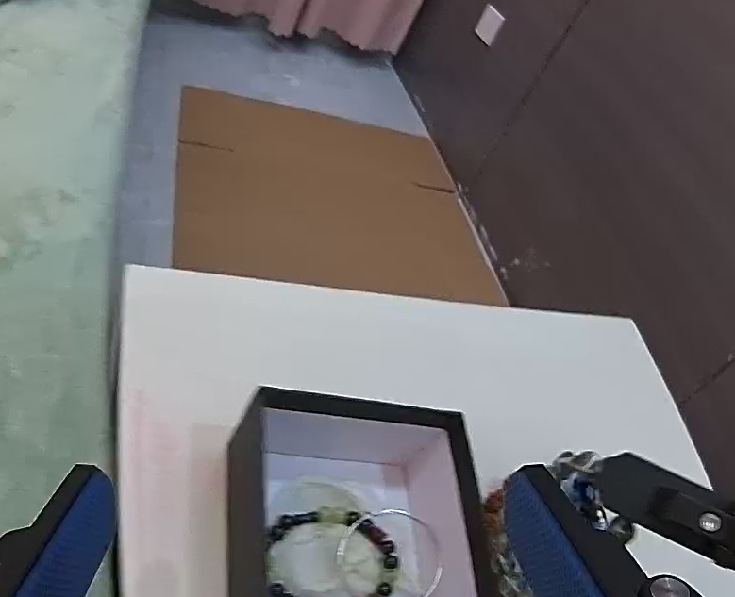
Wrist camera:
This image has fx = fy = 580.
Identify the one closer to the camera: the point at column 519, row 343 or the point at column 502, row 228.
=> The point at column 519, row 343
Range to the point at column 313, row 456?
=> 0.294 m
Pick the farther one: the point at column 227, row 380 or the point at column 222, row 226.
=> The point at column 222, row 226
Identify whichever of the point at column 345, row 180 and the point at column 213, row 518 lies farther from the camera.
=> The point at column 345, row 180
